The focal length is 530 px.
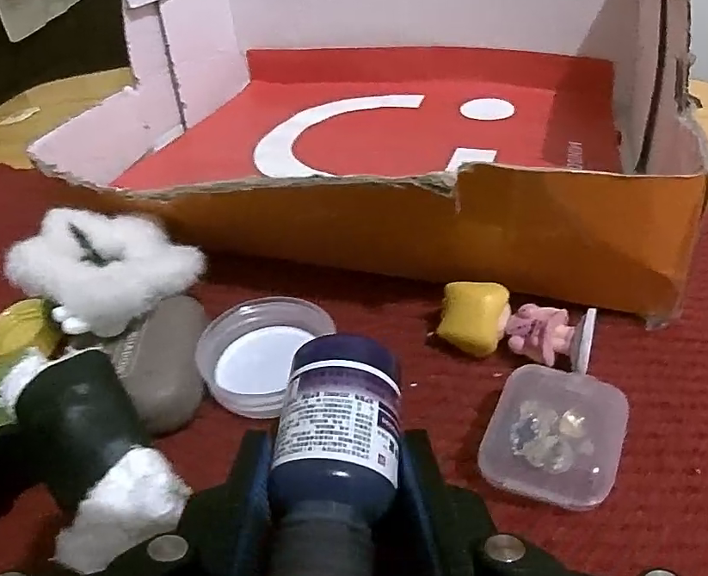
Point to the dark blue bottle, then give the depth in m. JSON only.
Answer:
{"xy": [335, 434], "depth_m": 0.103}

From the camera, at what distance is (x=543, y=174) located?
0.409ft

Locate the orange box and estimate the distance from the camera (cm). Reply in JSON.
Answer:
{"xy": [507, 226], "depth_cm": 14.2}

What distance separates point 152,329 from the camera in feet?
0.504

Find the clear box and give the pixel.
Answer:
[553, 438]

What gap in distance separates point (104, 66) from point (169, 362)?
5.122 ft

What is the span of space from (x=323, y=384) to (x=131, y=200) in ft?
0.358

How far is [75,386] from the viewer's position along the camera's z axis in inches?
4.63

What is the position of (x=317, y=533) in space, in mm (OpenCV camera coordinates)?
(-7, 46, 91)

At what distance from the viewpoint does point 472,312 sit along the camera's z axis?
15.1 centimetres

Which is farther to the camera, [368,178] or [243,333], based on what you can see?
[243,333]

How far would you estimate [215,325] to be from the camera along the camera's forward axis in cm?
15.9

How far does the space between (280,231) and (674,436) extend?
13.6 cm

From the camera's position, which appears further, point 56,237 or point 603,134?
point 603,134

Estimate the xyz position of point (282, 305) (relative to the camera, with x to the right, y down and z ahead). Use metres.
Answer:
(-0.023, 0.005, 0.169)

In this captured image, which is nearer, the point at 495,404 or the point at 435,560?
the point at 435,560

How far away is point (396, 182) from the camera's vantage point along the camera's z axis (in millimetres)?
134

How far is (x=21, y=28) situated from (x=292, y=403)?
141.4 centimetres

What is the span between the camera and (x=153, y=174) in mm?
271

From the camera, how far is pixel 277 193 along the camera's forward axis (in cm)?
15.0
